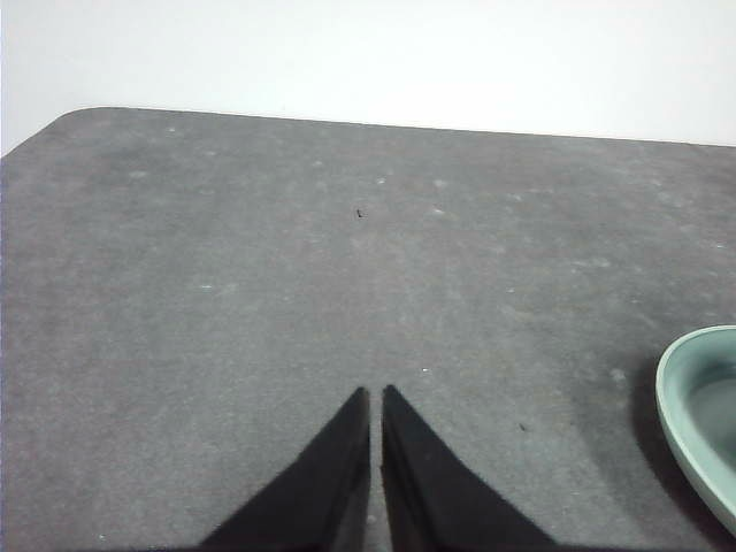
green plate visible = YES.
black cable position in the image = Not in this picture.
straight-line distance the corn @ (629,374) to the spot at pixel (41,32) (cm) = Not visible.
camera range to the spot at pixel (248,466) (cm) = 24.3
